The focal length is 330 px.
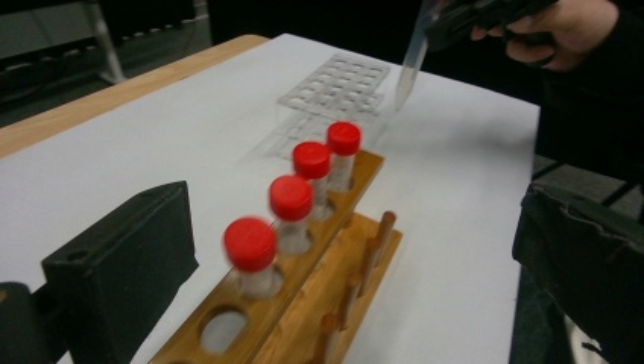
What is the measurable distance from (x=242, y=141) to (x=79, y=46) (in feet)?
6.968

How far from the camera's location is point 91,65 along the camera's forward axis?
5.971 ft

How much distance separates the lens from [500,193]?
367mm

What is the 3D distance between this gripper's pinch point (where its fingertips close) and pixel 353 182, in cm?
11.7

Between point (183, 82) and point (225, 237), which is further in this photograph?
point (183, 82)

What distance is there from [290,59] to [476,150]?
0.358 meters

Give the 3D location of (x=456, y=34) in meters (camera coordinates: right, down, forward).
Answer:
(0.118, -0.130, 0.287)

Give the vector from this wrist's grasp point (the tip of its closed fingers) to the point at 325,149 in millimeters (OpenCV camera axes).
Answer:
(-8, -25, 62)

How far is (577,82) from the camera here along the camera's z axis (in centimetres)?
34.3

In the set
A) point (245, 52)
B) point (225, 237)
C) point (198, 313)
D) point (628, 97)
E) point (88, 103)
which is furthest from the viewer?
point (245, 52)

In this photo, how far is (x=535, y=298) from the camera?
28.1 cm

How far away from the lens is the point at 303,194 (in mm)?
151

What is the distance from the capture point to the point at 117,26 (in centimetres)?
202.4

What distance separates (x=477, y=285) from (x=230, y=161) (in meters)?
0.275

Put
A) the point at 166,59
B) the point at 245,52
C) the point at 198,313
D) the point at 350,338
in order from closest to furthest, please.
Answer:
the point at 198,313 → the point at 350,338 → the point at 245,52 → the point at 166,59

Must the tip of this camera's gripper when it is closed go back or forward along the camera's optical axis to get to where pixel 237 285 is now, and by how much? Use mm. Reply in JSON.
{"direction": "forward", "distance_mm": 50}

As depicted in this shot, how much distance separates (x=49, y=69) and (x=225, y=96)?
6.254ft

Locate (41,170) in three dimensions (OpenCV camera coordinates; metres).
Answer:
(-0.287, -0.012, 0.335)

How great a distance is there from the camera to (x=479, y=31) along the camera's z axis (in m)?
0.310

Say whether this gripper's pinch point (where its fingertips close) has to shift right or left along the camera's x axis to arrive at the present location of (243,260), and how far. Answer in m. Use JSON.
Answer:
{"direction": "left", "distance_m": 0.040}

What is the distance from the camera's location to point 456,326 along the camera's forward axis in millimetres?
247

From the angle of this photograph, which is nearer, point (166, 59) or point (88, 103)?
point (88, 103)

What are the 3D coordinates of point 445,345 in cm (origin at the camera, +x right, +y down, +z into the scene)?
(8.9, 11.7, 23.6)

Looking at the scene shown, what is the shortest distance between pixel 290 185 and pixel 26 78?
7.202 feet

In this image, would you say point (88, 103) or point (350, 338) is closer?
point (350, 338)

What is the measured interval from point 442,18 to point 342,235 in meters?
0.209

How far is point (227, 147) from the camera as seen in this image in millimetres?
389
